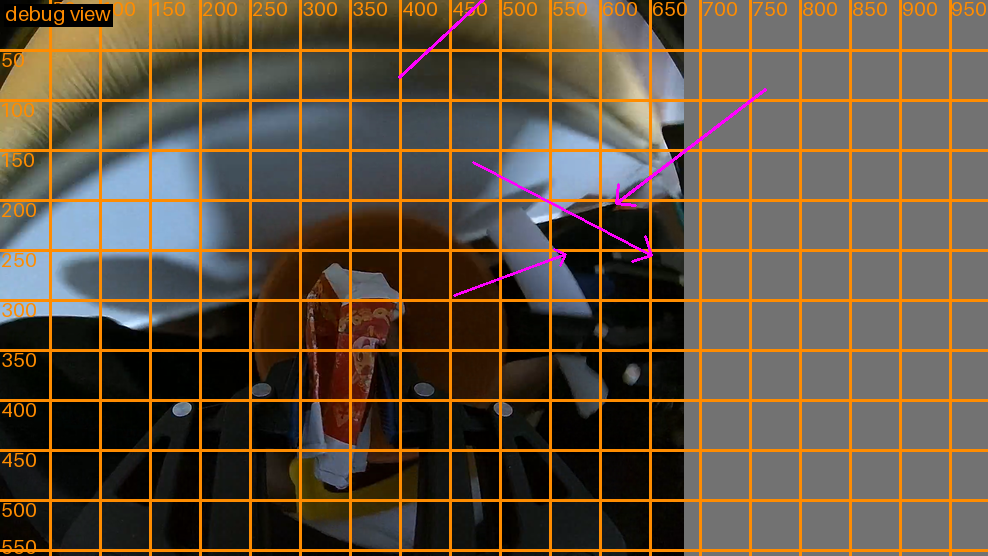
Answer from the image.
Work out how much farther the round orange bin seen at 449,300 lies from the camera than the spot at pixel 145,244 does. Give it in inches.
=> 6
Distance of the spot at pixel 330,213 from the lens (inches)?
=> 9
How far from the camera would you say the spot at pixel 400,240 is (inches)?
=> 11
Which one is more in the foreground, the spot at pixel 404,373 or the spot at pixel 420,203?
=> spot at pixel 404,373
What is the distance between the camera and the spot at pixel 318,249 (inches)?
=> 9
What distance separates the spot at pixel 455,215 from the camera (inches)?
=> 13
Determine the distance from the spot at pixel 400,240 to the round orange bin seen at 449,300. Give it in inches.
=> 4
